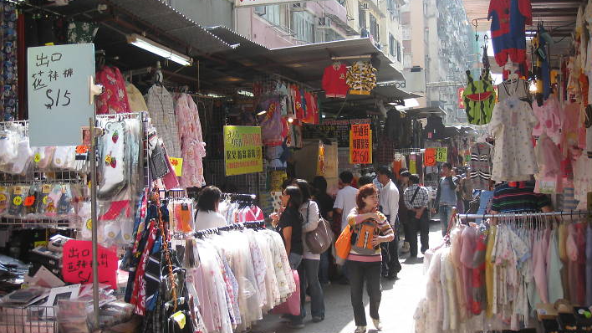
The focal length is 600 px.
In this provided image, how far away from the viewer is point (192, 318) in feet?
15.0

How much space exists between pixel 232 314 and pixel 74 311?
1637 millimetres

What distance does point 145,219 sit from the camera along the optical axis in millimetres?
4495

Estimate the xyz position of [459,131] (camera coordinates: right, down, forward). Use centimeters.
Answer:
(763, -162, 2807)

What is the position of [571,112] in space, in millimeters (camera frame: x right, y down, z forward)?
(2776, -543, 6053)

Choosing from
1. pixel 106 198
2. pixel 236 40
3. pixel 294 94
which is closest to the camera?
pixel 106 198

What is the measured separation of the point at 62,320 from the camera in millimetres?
4332

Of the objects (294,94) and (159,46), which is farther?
(294,94)

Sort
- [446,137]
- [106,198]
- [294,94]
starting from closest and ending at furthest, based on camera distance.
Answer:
[106,198]
[294,94]
[446,137]

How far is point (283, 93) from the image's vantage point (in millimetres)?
10386

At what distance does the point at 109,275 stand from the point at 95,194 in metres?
0.83

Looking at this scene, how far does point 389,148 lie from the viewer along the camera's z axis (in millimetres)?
16972

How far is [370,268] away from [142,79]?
395 centimetres

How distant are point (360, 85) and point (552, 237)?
583 cm

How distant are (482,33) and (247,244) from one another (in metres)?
5.37

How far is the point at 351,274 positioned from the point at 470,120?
385 centimetres

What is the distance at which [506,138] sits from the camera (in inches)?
235

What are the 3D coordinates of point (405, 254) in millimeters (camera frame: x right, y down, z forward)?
(2601, 2102, 14350)

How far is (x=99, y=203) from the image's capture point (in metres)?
4.62

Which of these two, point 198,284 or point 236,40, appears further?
point 236,40

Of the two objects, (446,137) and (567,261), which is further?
(446,137)

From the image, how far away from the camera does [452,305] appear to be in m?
5.12

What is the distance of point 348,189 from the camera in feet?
33.1
